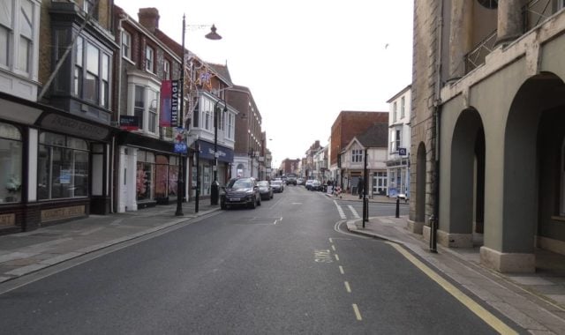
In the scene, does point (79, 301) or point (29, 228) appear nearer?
point (79, 301)

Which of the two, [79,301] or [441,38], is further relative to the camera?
[441,38]

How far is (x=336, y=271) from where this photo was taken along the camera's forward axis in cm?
905

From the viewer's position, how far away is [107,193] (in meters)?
20.2

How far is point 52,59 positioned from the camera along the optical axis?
15.5 m

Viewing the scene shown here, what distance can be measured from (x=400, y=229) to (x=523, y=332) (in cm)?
1171

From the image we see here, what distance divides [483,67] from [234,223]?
10994 millimetres

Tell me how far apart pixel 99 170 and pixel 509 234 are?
1635cm

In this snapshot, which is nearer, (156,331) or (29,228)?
(156,331)

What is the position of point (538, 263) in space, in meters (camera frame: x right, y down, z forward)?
(5.80, 2.17, 10.62)

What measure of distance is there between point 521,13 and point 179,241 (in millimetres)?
10159

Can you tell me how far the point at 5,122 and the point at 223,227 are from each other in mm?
7610

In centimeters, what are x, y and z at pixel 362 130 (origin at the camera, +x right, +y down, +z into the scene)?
(1317, -604, 7712)

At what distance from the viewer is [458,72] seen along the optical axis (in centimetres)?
1334

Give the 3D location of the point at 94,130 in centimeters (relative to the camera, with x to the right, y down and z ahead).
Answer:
(-727, -145, 1814)

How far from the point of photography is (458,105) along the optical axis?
1241 cm

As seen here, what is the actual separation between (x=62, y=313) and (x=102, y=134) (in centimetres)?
1407

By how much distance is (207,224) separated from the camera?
17.9 m

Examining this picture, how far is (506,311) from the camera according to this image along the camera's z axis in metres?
6.61

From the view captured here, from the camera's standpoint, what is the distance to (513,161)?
932 cm

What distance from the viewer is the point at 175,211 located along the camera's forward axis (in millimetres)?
23109

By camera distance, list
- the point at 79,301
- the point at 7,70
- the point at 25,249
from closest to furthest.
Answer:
the point at 79,301, the point at 25,249, the point at 7,70

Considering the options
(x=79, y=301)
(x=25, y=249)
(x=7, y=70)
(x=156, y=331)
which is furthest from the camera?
(x=7, y=70)
